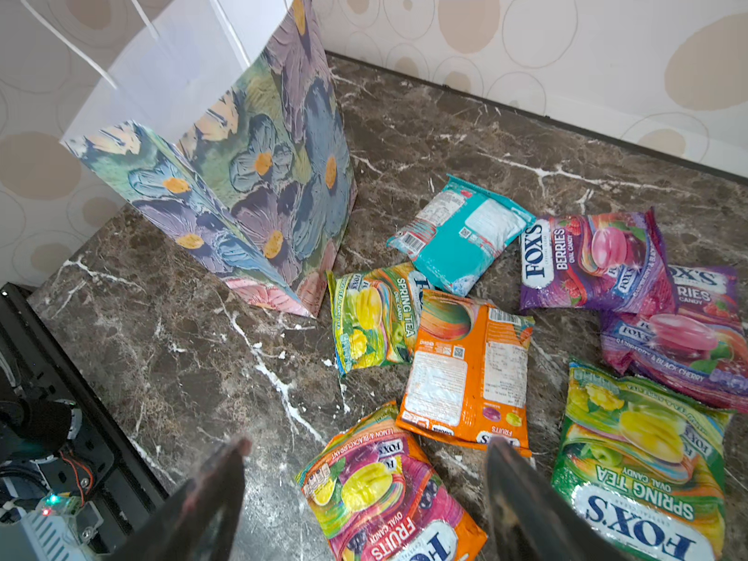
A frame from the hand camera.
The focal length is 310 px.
If the photo were rotated 180 degrees, would the orange snack packet @ (465, 392) be to the left or right of the green packet @ (637, 476)? Right.
Placing cropped thumbnails of the green packet @ (637, 476) and the teal packet @ (465, 226) side by side in their original left-to-right order, which would be at the right end, the green packet @ (637, 476) or the teal packet @ (465, 226)? The green packet.
Ranking the objects by how close they appear to the image's bottom edge, closest first, does the teal packet @ (465, 226) rank above the green packet @ (637, 476)? No.
